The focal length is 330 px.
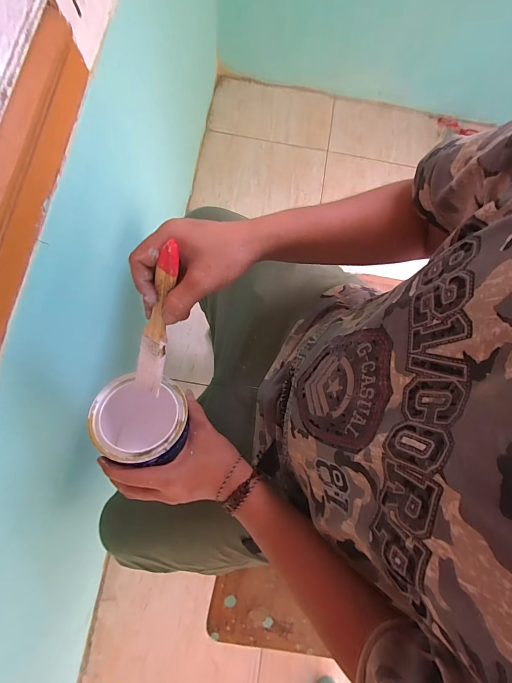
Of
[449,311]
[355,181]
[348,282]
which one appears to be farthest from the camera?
[355,181]

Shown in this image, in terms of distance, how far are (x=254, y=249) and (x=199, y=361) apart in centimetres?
64.7

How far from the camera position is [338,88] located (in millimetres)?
1063

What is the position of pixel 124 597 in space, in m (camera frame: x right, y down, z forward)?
(-0.311, 0.604, 0.787)

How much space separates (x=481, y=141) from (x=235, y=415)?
38.1 cm

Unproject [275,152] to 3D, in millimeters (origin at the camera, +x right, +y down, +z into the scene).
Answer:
(61, -591, 1045)

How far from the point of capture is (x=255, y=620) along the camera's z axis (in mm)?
491

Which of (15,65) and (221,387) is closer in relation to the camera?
(15,65)

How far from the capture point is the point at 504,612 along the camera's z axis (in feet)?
0.447

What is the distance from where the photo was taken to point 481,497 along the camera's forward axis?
152mm

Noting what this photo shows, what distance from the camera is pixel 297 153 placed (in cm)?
104.1

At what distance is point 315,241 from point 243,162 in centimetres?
86.3

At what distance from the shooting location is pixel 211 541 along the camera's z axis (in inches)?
16.86

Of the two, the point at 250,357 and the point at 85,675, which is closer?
the point at 250,357

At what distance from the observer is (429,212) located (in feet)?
1.019

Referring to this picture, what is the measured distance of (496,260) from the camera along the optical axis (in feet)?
0.635

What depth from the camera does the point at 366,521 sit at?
0.225 metres

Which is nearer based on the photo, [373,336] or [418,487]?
[418,487]

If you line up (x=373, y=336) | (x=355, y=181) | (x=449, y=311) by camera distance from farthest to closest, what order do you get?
(x=355, y=181), (x=373, y=336), (x=449, y=311)

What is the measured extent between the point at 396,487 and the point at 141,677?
3.004 feet

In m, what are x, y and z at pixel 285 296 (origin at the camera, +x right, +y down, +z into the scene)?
(0.040, -0.061, 0.457)

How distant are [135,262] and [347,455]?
0.774ft

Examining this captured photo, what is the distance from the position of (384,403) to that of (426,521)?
0.083 meters
